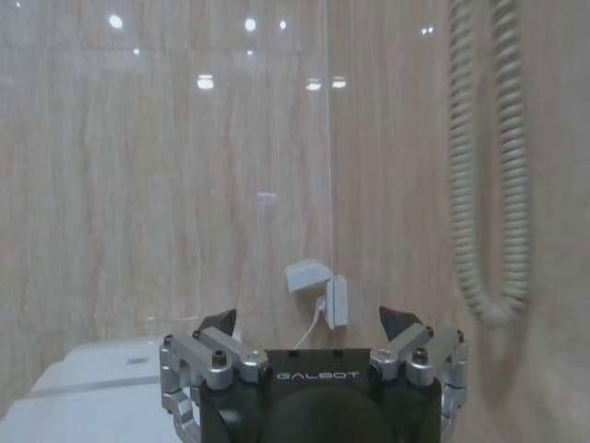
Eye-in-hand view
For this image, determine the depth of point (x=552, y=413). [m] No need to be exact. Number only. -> 0.23
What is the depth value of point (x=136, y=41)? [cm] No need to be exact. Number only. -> 82
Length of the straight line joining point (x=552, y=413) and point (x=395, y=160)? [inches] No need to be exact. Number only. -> 14
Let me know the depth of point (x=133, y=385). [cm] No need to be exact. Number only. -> 56
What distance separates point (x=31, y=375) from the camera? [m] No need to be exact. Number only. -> 0.79
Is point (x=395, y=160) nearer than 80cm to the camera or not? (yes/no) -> Yes.
